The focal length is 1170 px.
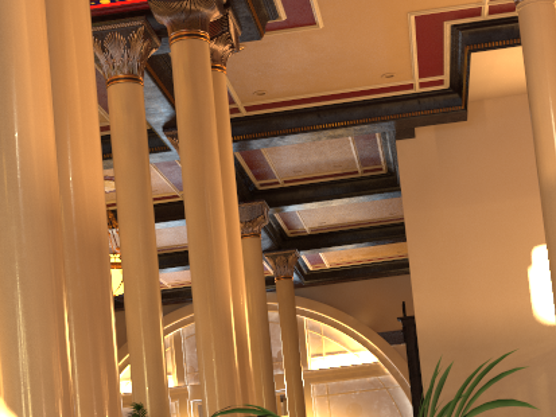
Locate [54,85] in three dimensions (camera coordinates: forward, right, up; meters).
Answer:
(6.61, -1.21, 0.65)

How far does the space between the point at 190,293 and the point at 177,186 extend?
28.5 feet

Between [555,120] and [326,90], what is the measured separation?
5064mm

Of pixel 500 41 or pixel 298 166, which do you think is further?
pixel 298 166

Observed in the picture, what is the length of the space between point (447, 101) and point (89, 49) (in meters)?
9.40

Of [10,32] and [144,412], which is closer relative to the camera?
[10,32]

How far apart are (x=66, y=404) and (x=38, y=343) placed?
31 cm

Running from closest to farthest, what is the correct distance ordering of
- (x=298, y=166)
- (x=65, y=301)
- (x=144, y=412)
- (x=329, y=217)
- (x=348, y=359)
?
1. (x=65, y=301)
2. (x=144, y=412)
3. (x=298, y=166)
4. (x=329, y=217)
5. (x=348, y=359)

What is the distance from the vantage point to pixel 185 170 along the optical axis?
10628 mm

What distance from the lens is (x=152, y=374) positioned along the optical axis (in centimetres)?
1106

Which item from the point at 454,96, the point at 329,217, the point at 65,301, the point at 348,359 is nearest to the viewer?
the point at 65,301

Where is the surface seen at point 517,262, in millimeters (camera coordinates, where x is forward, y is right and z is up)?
(15910, 3304, -745)

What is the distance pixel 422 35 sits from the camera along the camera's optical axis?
1368 cm

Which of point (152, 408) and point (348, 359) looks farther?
point (348, 359)

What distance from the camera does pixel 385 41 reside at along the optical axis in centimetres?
1374

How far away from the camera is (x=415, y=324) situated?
15947 millimetres

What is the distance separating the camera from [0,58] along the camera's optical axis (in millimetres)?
5774

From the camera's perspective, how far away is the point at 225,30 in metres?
11.6

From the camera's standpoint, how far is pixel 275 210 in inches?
779

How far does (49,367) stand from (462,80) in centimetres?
1024

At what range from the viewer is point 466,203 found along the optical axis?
53.1 ft

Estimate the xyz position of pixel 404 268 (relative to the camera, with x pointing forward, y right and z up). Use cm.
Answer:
(2668, 292, -137)

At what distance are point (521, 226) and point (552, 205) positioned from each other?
5.72 m
